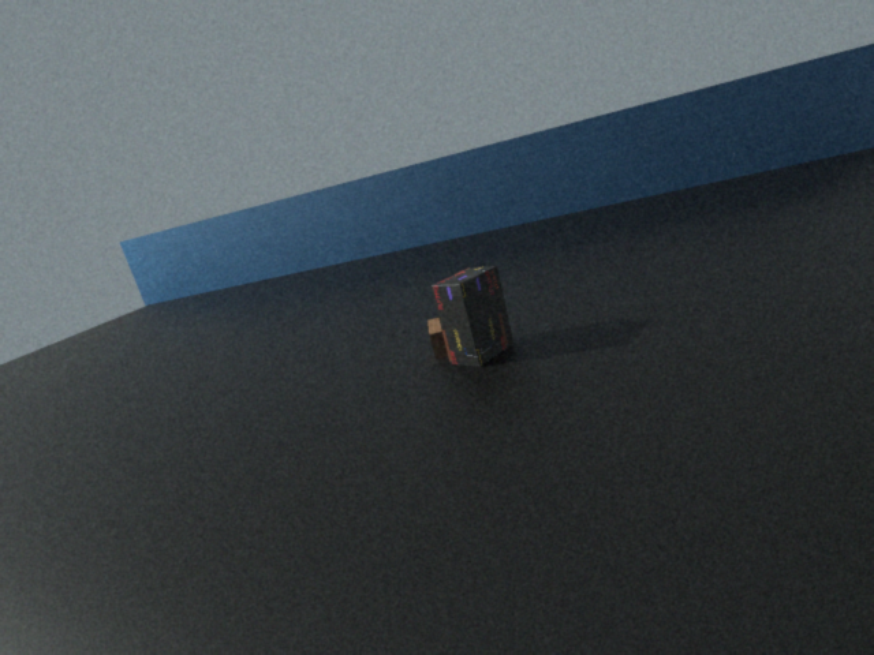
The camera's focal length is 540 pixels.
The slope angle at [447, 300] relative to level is 90°.
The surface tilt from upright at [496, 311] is 0°.
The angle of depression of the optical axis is 16°.
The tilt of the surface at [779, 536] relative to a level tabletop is 0°.
